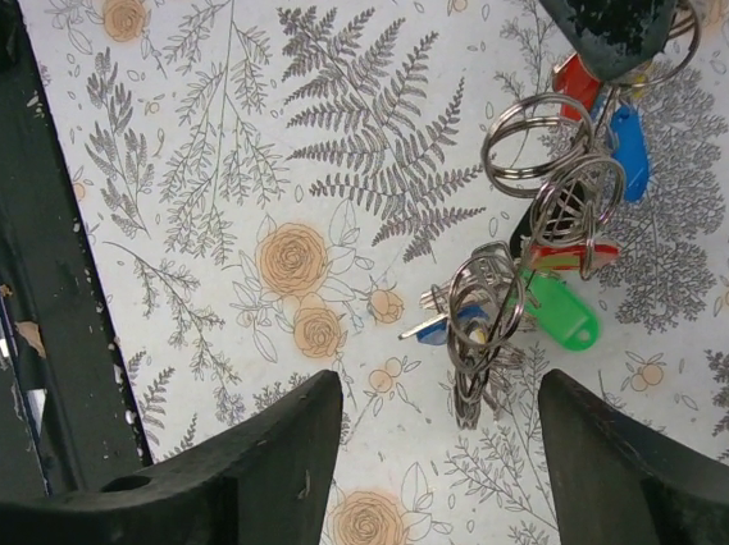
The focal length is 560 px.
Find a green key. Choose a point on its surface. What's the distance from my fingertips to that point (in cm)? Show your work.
Where the fingertips would meet: pixel (439, 381), depth ≈ 14.9 cm
Green key: pixel (566, 319), depth ≈ 27.3 cm
Ahead = object depth - fingertip depth = 27.3 - 14.9 = 12.4 cm
Right of the fingertips ≈ 6.2 cm
Down from the fingertips ≈ -1.5 cm
Total distance = √(ahead² + right² + down²) = √(12.4² + 6.2² + (-1.5)²) = 13.9 cm
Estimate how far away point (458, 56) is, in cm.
28.5
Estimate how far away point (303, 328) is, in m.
0.30
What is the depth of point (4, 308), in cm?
32.2
